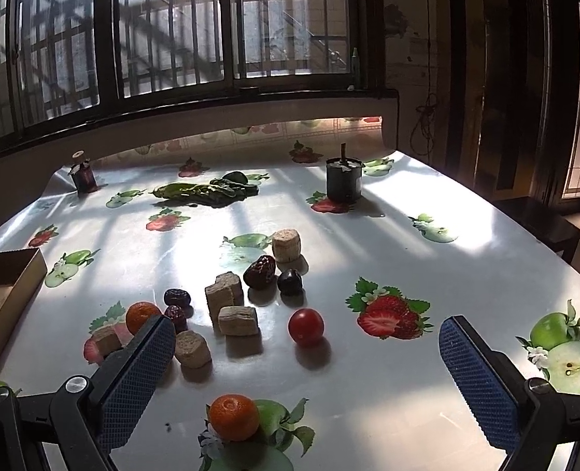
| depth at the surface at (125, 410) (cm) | 7 |
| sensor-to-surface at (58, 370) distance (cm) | 22 |
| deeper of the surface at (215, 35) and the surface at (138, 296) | surface at (215, 35) |
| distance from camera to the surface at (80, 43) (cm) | 113 |
